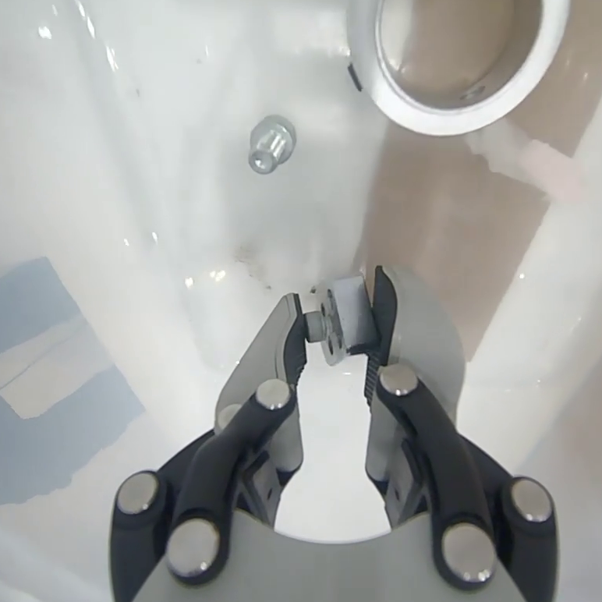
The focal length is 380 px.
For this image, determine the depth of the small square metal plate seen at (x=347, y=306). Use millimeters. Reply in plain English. The distance between the lens and the small square metal plate seen at (x=347, y=306) is 118 millimeters.
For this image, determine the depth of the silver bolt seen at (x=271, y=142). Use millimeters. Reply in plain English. The distance between the lens and the silver bolt seen at (x=271, y=142) is 113 millimeters.
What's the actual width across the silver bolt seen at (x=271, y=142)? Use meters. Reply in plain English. The width of the silver bolt seen at (x=271, y=142) is 0.014 meters.
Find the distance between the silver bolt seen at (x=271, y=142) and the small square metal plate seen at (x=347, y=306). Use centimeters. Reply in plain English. In the real scene, the silver bolt seen at (x=271, y=142) and the small square metal plate seen at (x=347, y=306) are separated by 5.6 centimeters, point to point.
